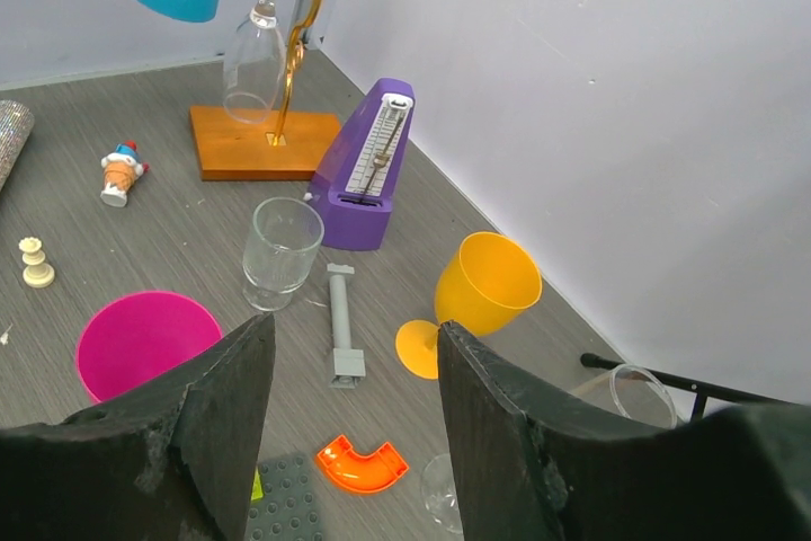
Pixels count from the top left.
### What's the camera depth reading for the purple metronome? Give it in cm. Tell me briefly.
About 56.9 centimeters.

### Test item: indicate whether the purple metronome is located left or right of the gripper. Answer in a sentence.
I'd say left.

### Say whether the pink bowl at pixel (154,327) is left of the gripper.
yes

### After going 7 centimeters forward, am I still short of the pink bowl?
yes

